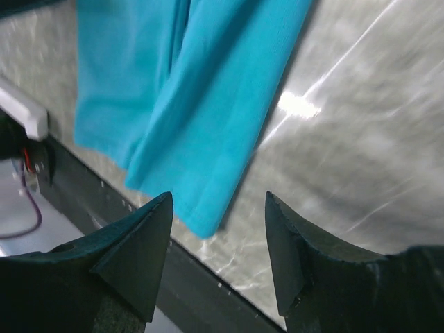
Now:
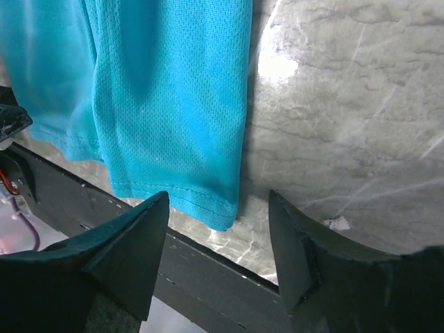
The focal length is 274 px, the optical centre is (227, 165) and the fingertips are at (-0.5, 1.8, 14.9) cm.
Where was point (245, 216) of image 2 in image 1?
[232, 239]
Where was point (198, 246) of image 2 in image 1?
[189, 254]
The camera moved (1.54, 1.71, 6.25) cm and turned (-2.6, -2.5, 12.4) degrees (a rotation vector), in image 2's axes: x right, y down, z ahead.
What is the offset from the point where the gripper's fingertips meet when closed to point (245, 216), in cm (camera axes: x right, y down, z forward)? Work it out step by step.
Same point in image 1: (232, 239)
Lens distortion: small
With the camera's turn undone = (232, 239) rotated by (2.6, 2.5, -12.4) degrees = (258, 222)
Parallax in x = 258 − 245 = 13 px
Pixels from centre = 258 − 227 = 31 px
Depth = (focal length × move right − pixels from centre × move ahead) ÷ parallax = (274 × 1.54 − 31 × 6.25) ÷ 13 = (421.96 − 193.75) ÷ 13 = 228.21 ÷ 13 = 17.6 cm
Right of the camera = (x − centre x) × depth ÷ focal length = (245 − 227) × 17.6 ÷ 274 = 1.2 cm
Down from the camera = (y − centre y) × depth ÷ focal length = (216 − 165) × 17.6 ÷ 274 = 3.3 cm
Offset = (right, down, depth) − fingertips = (1.2, 3.3, 17.6) − (-0.5, 1.8, 14.9) = (1.7, 1.5, 2.7) cm
Would the fingertips close on that exact spot? no
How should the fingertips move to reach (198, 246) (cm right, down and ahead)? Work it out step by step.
Same point in image 1: (189, 254)
Lens distortion: small
With the camera's turn undone = (189, 254) rotated by (2.6, 2.5, -12.4) degrees = (220, 245)
Parallax in x = 220 − 198 = 22 px
Pixels from centre = 220 − 227 = -7 px
Depth = (focal length × move right − pixels from centre × move ahead) ÷ parallax = (274 × 1.54 − (-7) × 6.25) ÷ 22 = (421.96 − (-43.75)) ÷ 22 = 465.71 ÷ 22 = 21.2 cm
Right of the camera = (x − centre x) × depth ÷ focal length = (198 − 227) × 21.2 ÷ 274 = -2.2 cm
Down from the camera = (y − centre y) × depth ÷ focal length = (246 − 165) × 21.2 ÷ 274 = 6.3 cm
Offset = (right, down, depth) − fingertips = (-2.2, 6.3, 21.2) − (-0.5, 1.8, 14.9) = (-1.7, 4.5, 6.3) cm
Would the fingertips close on that exact spot? no
